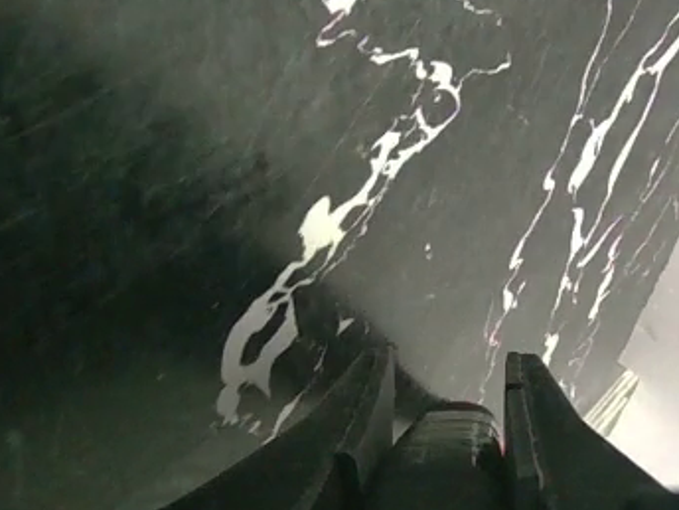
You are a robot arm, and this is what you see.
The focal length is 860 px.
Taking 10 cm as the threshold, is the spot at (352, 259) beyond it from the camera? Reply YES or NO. YES
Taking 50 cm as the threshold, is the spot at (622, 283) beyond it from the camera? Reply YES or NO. NO
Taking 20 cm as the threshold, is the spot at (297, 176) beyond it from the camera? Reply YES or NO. NO
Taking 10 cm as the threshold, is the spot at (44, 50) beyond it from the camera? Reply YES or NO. NO
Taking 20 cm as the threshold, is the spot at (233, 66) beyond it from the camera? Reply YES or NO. NO
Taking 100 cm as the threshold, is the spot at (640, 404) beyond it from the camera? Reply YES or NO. NO
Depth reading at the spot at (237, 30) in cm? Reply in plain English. 9.3 cm.
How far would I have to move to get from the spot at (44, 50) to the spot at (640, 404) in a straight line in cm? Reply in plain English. I'd say 48.1 cm.
